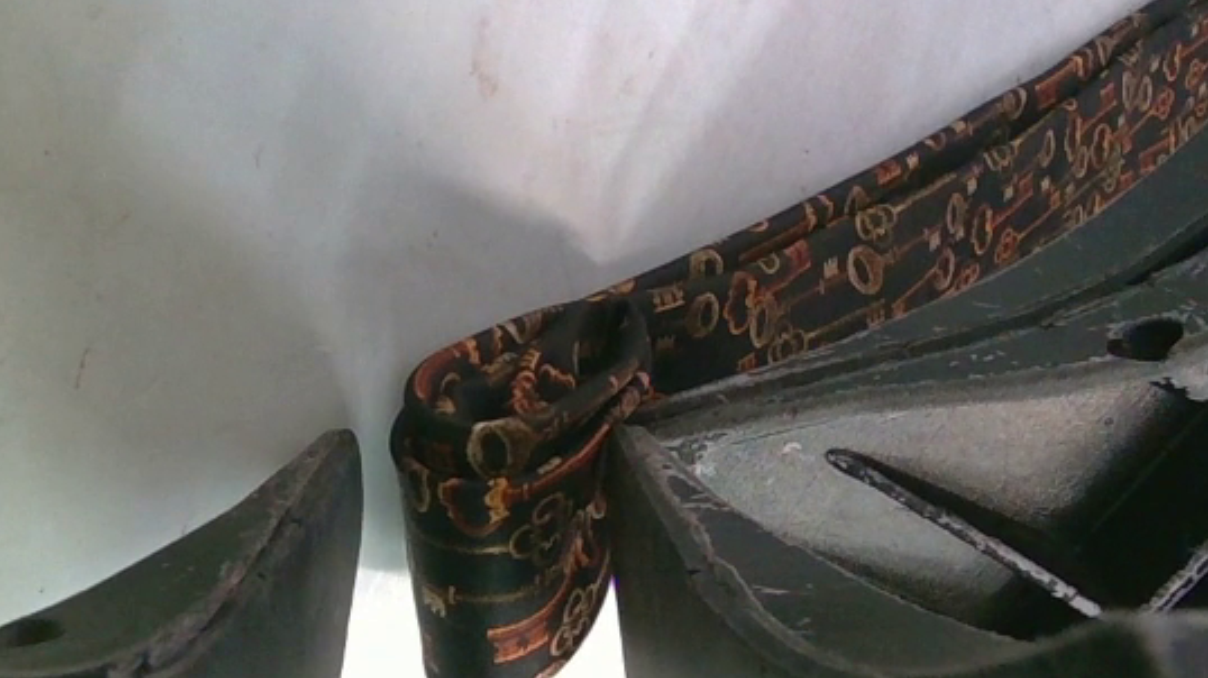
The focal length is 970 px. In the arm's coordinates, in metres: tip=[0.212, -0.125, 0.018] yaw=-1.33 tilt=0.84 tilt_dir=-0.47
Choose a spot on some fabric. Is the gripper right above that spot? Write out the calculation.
Fabric: at (519, 398)
Going straight down, the gripper lands at: (466, 448)
Error right in the picture ≈ 0.009 m
Error up in the picture ≈ 0.007 m
Picture right, in the arm's axes = (cos(yaw), sin(yaw)) = (cos(-1.33), sin(-1.33)) = (0.238, -0.971)
Picture up, in the arm's axes = (-sin(yaw), cos(yaw)) = (0.971, 0.238)
Move = error right × picture right + error up × picture up = 0.009 × (0.238, -0.971) + 0.007 × (0.971, 0.238) = (0.009, -0.007) m
New position = tip + move = (0.212, -0.125) + (0.009, -0.007) = (0.221, -0.132) m
Distance to move = √(0.009² + (-0.007)²) = 0.011 m
Lined up (within 0.02 m)? 0.011 < 0.02, so yes
